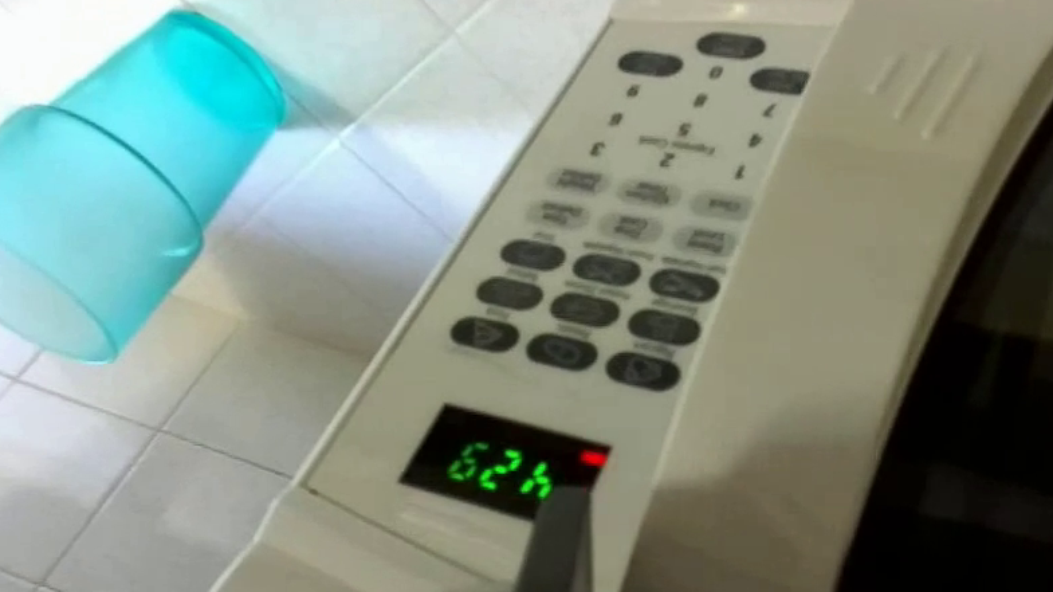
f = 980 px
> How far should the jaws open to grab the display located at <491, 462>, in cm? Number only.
1.8
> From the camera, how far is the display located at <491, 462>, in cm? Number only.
19.4
